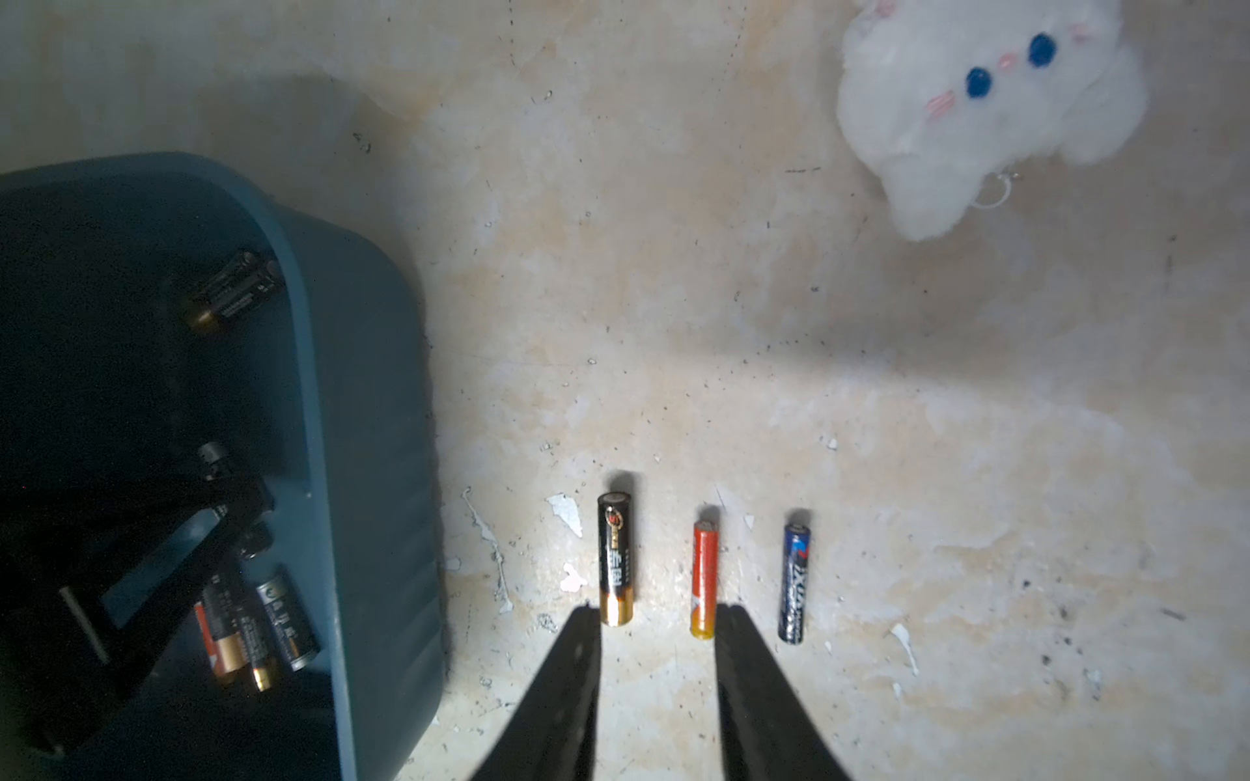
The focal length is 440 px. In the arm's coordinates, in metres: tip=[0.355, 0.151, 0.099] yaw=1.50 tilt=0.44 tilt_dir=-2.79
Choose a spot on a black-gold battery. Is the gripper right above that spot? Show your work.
Black-gold battery: pixel (616, 568)
Spot straight below the gripper: (688, 502)
Offset right in the picture ≈ -0.027 m
Offset up in the picture ≈ -0.023 m
Picture right, in the arm's axes = (cos(yaw), sin(yaw)) = (cos(1.50), sin(1.50)) = (0.071, 0.997)
Picture up, in the arm's axes = (-sin(yaw), cos(yaw)) = (-0.997, 0.071)
Move = offset right × picture right + offset up × picture up = -0.027 × (0.071, 0.997) + (-0.023) × (-0.997, 0.071) = (0.021, -0.029) m
Target = tip + move = (0.355, 0.151) + (0.021, -0.029) = (0.376, 0.122) m
Distance to move = √(0.021² + (-0.029)²) = 0.036 m
Lined up (within 0.02 m)? 0.036 ≥ 0.02, so no
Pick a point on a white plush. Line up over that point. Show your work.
White plush: pixel (981, 101)
Spot straight below the gripper: (688, 502)
Offset right in the picture ≈ 0.080 m
Offset up in the picture ≈ 0.121 m
Picture right, in the arm's axes = (cos(yaw), sin(yaw)) = (cos(1.50), sin(1.50)) = (0.071, 0.997)
Picture up, in the arm's axes = (-sin(yaw), cos(yaw)) = (-0.997, 0.071)
Move = offset right × picture right + offset up × picture up = 0.080 × (0.071, 0.997) + 0.121 × (-0.997, 0.071) = (-0.115, 0.088) m
Target = tip + move = (0.355, 0.151) + (-0.115, 0.088) = (0.240, 0.239) m
Distance to move = √((-0.115)² + 0.088²) = 0.145 m
Lined up before moving (within 0.02 m)? 0.145 ≥ 0.02, so no
